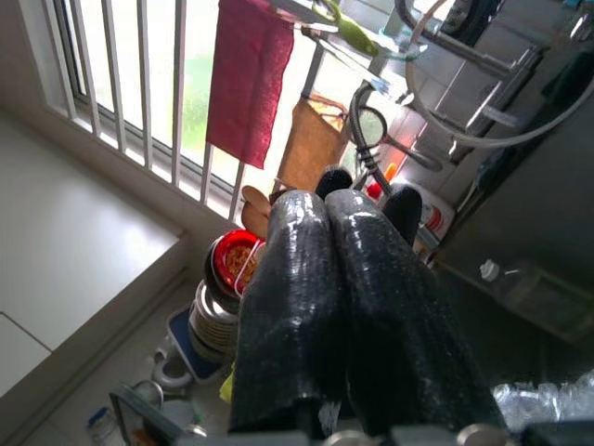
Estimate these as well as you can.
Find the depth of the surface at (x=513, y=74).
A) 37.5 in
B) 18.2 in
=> B
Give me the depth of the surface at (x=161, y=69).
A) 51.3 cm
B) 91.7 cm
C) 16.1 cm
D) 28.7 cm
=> B
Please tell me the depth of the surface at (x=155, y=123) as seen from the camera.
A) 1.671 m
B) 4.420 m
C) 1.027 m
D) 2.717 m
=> C
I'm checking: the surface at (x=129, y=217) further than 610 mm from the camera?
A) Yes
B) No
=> A
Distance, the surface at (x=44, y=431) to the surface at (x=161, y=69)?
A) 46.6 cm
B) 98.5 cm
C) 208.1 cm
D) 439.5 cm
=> B
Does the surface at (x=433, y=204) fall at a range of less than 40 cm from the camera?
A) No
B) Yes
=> A
